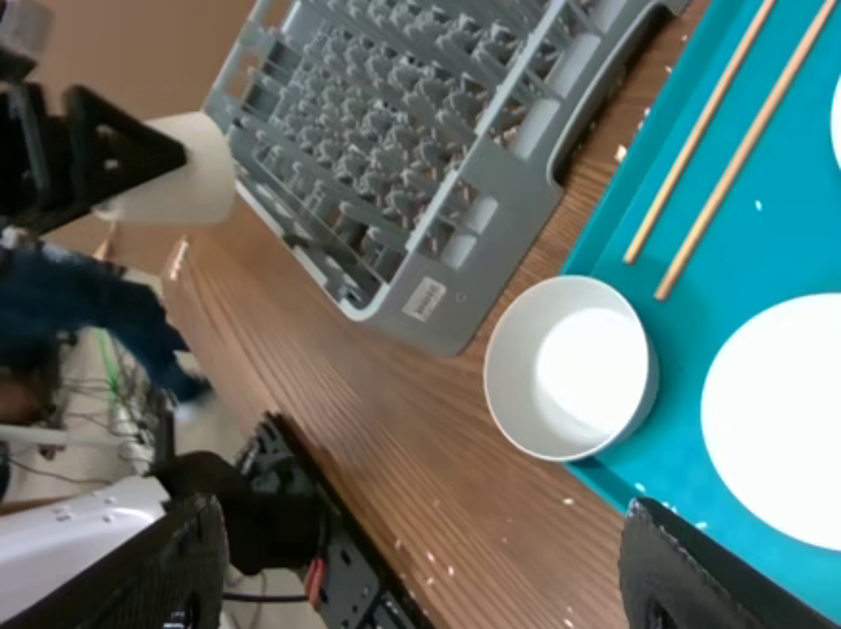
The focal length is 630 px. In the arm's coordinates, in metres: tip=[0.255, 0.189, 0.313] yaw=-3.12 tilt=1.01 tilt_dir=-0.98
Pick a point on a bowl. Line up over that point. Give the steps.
Bowl: pixel (568, 358)
Going straight down, the gripper lands at: (804, 537)
Error right in the picture ~ -0.134 m
Error up in the picture ~ 0.121 m
Picture right, in the arm's axes = (cos(yaw), sin(yaw)) = (cos(-3.12), sin(-3.12)) = (-1.000, -0.022)
Picture up, in the arm's axes = (-sin(yaw), cos(yaw)) = (0.022, -1.000)
Move = error right * picture right + error up * picture up = -0.134 * (-1.000, -0.022) + 0.121 * (0.022, -1.000) = (0.137, -0.118) m
Target = tip + move = (0.255, 0.189) + (0.137, -0.118) = (0.392, 0.071) m
Distance to move = sqrt(0.137**2 + (-0.118)**2) = 0.181 m
Lined up before the move (within 0.02 m)? 0.181 >= 0.02, so no
